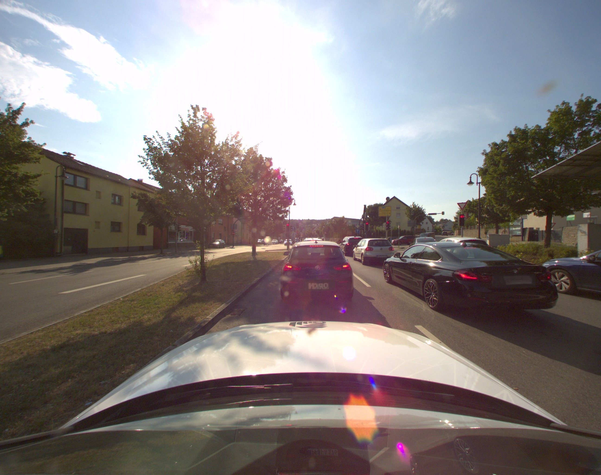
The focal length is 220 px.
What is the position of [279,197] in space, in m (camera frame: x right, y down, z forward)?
(-1.97, -3.01, 17.63)

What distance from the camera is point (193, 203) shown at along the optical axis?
6.48 meters

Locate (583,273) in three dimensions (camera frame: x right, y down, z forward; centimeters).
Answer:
(660, 88, 532)

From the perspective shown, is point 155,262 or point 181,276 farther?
point 155,262

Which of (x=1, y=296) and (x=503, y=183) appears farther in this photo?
(x=503, y=183)

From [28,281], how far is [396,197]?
237ft

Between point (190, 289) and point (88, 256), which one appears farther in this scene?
point (88, 256)

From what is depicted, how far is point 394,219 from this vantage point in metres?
68.3

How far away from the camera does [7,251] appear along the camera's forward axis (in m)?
14.7

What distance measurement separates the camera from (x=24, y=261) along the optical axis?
14822mm

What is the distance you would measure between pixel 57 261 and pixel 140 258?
4.66 meters

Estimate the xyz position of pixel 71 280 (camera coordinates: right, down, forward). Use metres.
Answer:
(-9.00, 1.70, 8.68)

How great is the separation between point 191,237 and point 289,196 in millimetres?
27733

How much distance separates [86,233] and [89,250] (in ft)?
5.02

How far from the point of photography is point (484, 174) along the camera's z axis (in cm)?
1491

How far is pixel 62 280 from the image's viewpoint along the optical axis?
8.63 metres

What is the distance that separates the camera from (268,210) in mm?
16161

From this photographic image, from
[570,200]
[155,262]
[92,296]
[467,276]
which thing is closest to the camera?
[467,276]

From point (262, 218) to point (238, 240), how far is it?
159 ft

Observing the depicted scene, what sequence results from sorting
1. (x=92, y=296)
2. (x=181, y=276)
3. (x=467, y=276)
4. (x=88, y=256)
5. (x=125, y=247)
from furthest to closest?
1. (x=125, y=247)
2. (x=88, y=256)
3. (x=181, y=276)
4. (x=92, y=296)
5. (x=467, y=276)

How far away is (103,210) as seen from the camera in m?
21.2

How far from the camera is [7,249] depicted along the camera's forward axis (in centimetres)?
1475

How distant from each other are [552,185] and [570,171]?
3.22m
